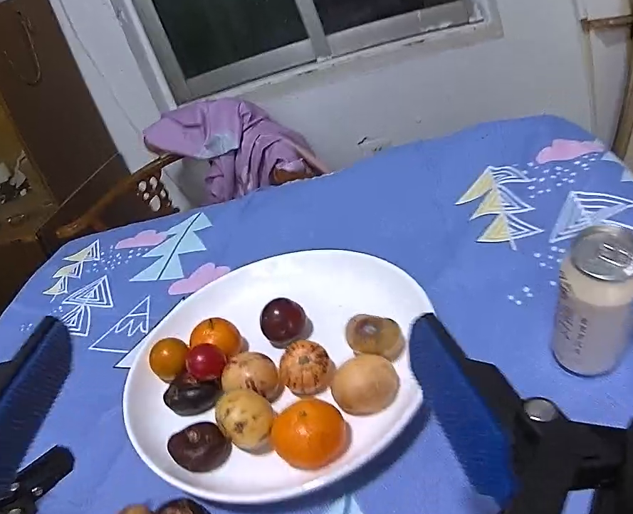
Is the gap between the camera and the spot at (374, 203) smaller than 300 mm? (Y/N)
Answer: N.
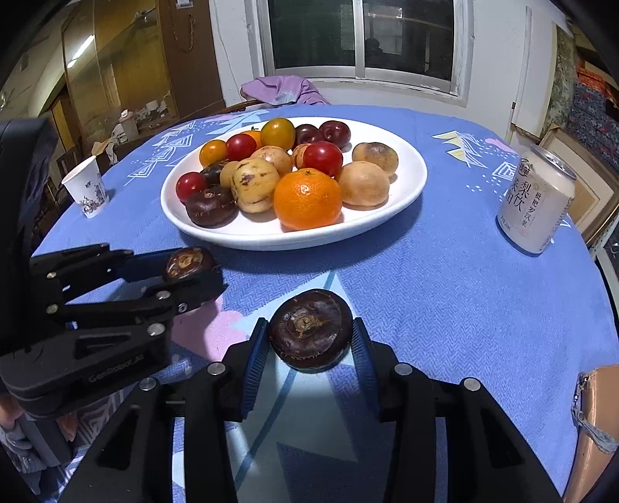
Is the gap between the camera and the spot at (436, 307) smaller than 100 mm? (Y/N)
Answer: N.
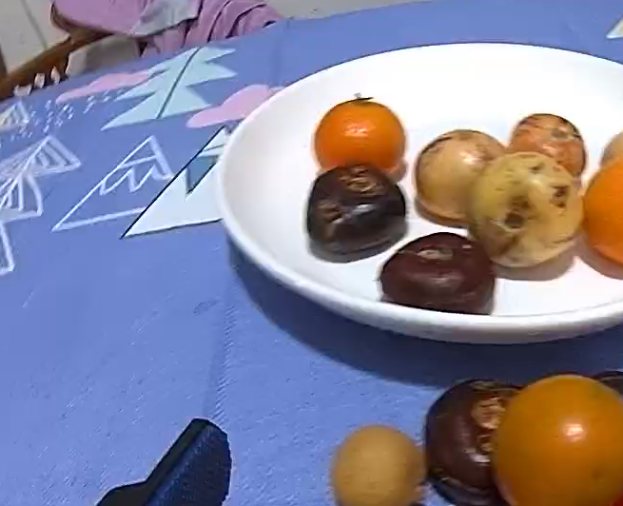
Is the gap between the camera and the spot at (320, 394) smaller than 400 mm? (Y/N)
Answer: Y.
